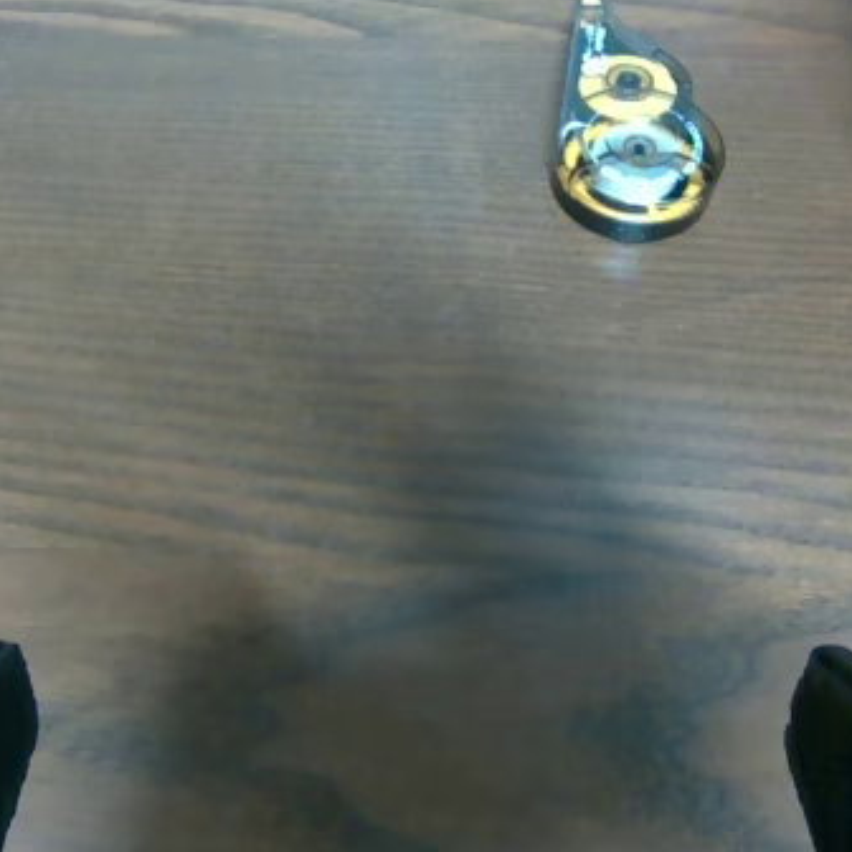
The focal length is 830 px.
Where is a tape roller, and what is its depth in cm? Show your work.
Position in the image: (637, 163)
Endpoints: (560, 107), (716, 132)
Size in pixels = √((716 − 560)² + (132 − 107)²) = 158 px
Real size ≈ 4.5 cm
Distance = focal length × real size / size in pixels = 830 × 4.5 / 158 = 23.6 cm
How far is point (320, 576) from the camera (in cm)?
18.5
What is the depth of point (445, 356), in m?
0.213
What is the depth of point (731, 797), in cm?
16.2
